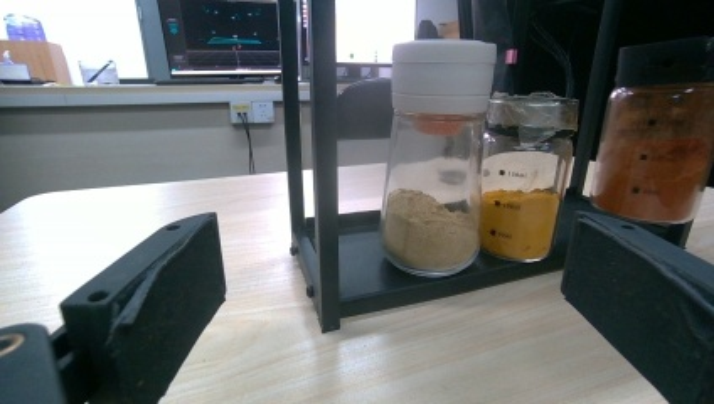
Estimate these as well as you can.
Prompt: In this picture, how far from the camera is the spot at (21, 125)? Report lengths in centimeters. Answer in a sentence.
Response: Measured from the camera, the spot at (21, 125) is 122.1 cm away.

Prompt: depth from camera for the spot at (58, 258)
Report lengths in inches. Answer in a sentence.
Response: From where the picture was taken, the spot at (58, 258) is about 10.8 in away.

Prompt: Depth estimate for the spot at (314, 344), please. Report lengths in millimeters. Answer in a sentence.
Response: Measured from the camera, the spot at (314, 344) is 186 mm away.

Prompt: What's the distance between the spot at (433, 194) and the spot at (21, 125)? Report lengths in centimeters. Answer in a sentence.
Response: In the real scene, the spot at (433, 194) and the spot at (21, 125) are separated by 156.6 cm, point to point.

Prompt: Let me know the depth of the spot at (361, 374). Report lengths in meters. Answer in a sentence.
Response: Seen from the camera, the spot at (361, 374) lies at a depth of 0.166 m.

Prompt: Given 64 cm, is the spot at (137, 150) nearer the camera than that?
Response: No.

